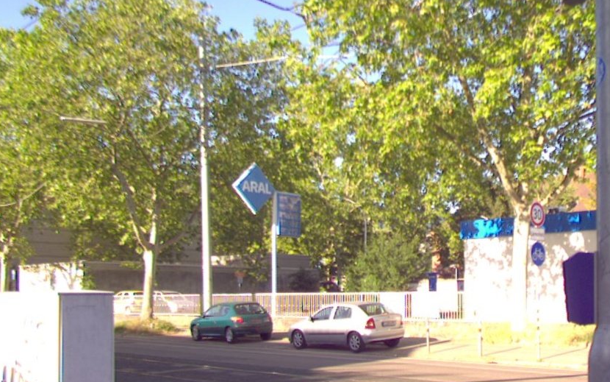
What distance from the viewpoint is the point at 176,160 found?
112 ft

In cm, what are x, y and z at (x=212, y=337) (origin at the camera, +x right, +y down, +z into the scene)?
(-330, 518, 2703)

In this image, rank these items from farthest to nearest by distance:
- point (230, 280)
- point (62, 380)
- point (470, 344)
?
point (230, 280), point (470, 344), point (62, 380)

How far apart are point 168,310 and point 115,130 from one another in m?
9.48

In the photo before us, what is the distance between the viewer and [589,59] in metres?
1.82

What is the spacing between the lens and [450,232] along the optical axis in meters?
71.0

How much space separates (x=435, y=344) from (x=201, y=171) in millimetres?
16611

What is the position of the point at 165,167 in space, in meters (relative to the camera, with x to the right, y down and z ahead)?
(-6.02, -0.91, 34.39)

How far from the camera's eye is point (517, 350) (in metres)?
18.9

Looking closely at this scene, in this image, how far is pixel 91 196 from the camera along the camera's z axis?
3949 centimetres

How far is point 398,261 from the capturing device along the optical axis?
32.8 m

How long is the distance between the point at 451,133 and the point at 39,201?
92.4 ft

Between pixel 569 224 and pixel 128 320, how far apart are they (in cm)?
2478

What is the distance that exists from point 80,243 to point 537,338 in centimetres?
5755

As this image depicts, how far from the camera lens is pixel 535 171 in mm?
19166

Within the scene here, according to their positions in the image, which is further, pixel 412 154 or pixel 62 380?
pixel 412 154

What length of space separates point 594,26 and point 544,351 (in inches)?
713

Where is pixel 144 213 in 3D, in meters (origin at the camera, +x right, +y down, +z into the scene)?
(-8.27, 1.26, 40.58)

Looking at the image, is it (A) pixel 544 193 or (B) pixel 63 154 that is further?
(B) pixel 63 154

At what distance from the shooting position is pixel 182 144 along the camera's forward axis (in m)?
39.0

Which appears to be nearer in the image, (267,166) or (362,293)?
(362,293)

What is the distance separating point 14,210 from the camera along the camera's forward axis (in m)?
50.6

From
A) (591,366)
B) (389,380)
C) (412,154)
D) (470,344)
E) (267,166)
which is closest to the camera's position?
(389,380)
